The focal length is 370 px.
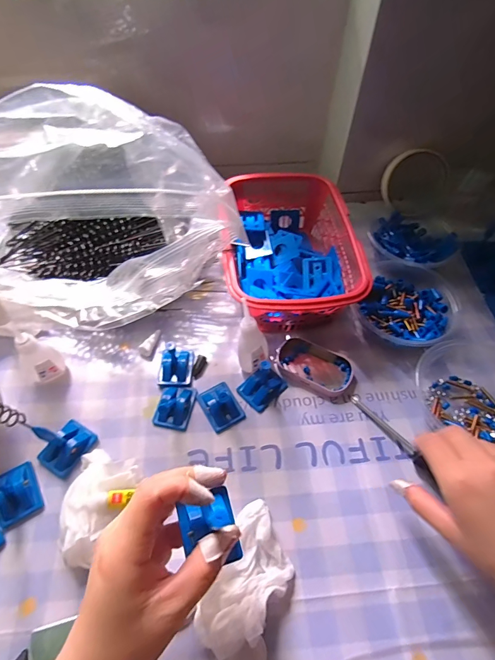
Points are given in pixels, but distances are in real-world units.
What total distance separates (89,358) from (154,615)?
26.9 centimetres

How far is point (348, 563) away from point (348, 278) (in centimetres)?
27.3

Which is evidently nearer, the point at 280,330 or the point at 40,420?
the point at 40,420

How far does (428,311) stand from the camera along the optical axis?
0.415 meters

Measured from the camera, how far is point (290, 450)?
0.349 m

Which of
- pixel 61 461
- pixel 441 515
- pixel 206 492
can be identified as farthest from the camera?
pixel 61 461

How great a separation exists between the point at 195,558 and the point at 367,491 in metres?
0.182

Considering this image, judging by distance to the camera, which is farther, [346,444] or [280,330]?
[280,330]

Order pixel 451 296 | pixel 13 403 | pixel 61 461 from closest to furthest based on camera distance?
pixel 61 461 → pixel 13 403 → pixel 451 296

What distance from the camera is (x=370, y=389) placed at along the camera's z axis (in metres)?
0.387

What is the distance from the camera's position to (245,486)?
1.081 ft

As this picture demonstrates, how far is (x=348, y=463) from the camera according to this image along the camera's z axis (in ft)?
1.122

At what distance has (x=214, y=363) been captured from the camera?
40.4 centimetres

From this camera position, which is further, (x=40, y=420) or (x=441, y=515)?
(x=40, y=420)

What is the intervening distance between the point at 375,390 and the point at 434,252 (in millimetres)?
218

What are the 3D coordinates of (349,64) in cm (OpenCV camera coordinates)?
(12.7, -33.1, 45.8)

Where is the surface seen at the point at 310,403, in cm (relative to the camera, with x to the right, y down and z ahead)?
(6.5, 7.5, 37.7)

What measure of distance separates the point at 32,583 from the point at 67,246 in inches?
11.78

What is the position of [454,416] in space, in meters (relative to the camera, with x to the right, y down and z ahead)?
(0.204, 0.085, 0.362)

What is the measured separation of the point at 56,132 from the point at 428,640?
0.461 metres

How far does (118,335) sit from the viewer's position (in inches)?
16.56

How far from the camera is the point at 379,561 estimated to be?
297 millimetres

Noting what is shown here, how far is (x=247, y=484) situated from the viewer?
330 mm
